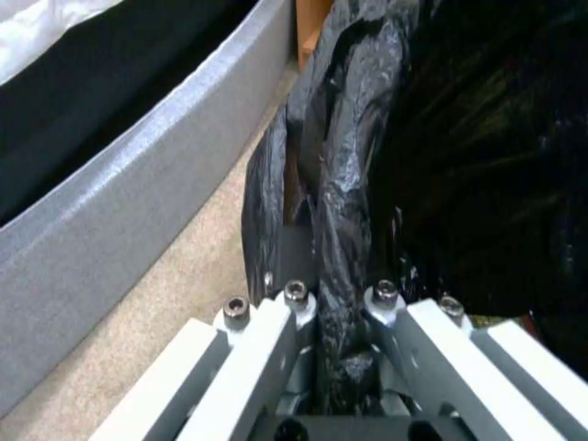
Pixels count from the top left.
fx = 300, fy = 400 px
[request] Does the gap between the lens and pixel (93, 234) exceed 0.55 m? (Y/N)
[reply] N
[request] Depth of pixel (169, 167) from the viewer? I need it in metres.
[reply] 0.508 m
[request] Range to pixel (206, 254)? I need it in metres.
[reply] 0.560 m
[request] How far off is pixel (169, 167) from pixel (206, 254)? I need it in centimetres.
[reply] 13.5 cm
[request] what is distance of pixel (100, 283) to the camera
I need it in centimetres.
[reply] 47.5 cm
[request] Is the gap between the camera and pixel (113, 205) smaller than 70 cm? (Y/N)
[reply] Y
